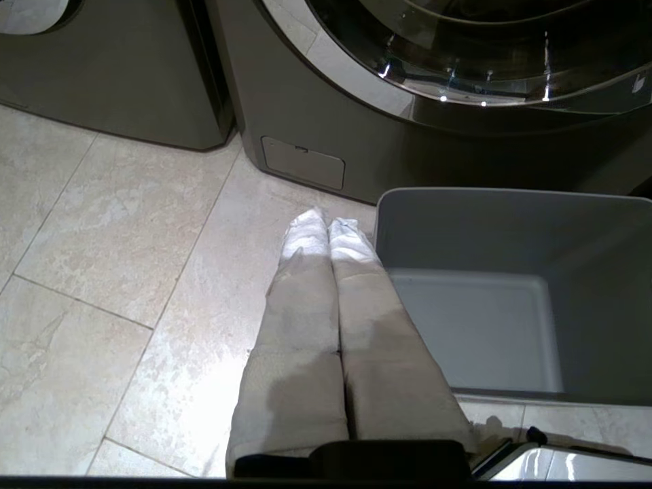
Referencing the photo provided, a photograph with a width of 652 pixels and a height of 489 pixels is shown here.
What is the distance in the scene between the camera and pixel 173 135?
2.992 feet

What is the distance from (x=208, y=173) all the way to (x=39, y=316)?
17.65 inches

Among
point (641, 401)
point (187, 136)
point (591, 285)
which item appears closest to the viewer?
point (641, 401)

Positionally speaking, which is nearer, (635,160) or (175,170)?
(635,160)

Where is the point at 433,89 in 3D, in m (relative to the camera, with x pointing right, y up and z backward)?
(0.133, 0.193, -0.574)

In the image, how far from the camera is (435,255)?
2.620 feet

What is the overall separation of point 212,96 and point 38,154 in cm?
47.5

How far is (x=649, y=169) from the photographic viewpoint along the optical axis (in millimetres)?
635

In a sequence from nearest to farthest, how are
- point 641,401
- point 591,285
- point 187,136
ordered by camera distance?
point 641,401 → point 591,285 → point 187,136

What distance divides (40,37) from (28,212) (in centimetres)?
38.7

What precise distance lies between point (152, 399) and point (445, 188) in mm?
613

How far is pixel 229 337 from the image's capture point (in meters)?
0.819

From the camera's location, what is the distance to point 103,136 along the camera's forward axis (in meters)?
0.983

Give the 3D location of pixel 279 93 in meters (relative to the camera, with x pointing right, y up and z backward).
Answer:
(-0.073, 0.232, -0.682)

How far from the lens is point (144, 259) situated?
0.876 m

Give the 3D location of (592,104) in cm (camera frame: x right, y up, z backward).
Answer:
(30.2, 16.0, -53.6)

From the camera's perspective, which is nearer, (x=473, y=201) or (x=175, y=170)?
(x=473, y=201)

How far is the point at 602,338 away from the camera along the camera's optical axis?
695 mm

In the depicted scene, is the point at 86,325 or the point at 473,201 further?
the point at 86,325

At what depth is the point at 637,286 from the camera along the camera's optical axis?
631mm

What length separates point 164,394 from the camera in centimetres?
77.9

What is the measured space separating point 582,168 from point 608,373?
29.9 centimetres

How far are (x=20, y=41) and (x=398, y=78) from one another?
2.145 feet
